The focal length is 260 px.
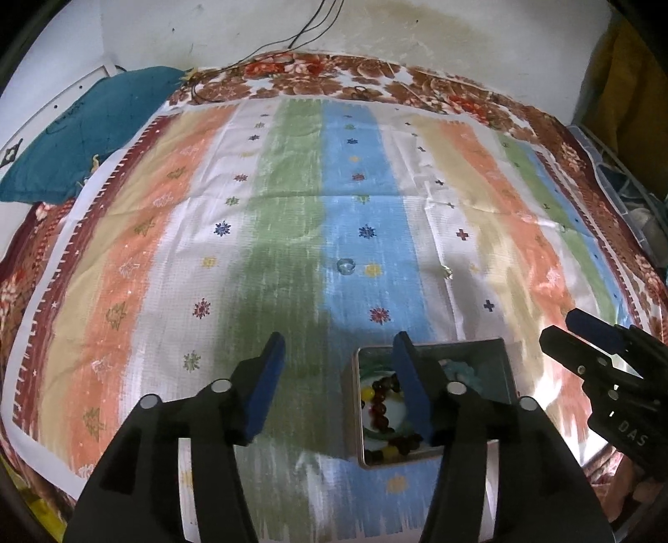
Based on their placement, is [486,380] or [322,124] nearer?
[486,380]

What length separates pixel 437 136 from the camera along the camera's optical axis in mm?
505

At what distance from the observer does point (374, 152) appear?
426 millimetres

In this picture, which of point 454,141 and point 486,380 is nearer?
point 486,380

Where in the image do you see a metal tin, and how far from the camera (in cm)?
(507, 363), 18.0 cm

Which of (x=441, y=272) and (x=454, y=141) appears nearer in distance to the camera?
(x=441, y=272)

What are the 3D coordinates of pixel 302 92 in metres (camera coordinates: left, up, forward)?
(0.097, 0.500, 0.569)

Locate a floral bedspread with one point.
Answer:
[334,75]

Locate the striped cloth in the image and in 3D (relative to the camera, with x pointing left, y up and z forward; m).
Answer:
(292, 208), at (0.062, 0.090, 0.335)

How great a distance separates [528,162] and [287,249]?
733 millimetres

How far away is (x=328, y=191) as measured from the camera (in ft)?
1.18

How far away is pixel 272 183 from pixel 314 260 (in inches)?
6.05

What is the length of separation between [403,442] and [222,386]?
0.616 ft

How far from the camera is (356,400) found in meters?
0.16

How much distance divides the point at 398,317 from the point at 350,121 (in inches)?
17.22

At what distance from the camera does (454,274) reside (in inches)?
11.71

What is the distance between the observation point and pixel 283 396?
204mm

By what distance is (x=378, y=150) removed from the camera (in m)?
0.43

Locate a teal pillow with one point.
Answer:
(84,125)

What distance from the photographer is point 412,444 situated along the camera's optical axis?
187mm

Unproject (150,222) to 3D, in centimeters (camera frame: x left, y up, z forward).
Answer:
(27.3, 7.7, 29.3)
